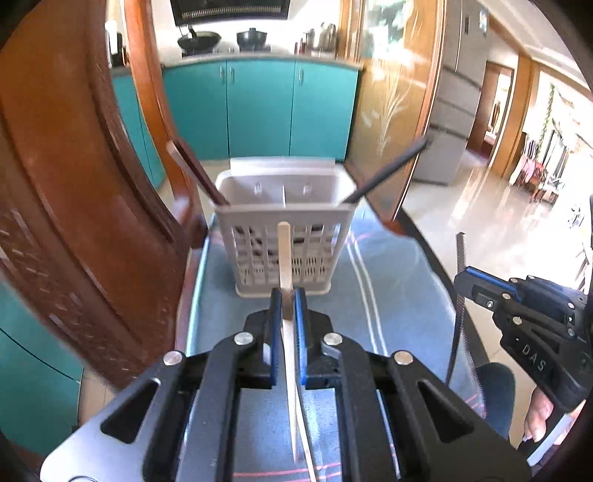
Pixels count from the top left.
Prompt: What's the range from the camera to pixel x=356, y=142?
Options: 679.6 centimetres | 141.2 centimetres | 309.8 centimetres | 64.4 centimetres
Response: 141.2 centimetres

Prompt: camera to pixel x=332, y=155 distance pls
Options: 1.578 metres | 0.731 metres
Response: 1.578 metres

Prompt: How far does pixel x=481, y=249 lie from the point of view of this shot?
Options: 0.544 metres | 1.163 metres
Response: 1.163 metres

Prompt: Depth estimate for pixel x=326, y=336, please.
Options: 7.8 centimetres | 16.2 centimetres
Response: 7.8 centimetres

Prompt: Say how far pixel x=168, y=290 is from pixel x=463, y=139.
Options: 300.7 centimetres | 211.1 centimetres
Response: 211.1 centimetres

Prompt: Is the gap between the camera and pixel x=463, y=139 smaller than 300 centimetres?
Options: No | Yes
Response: Yes

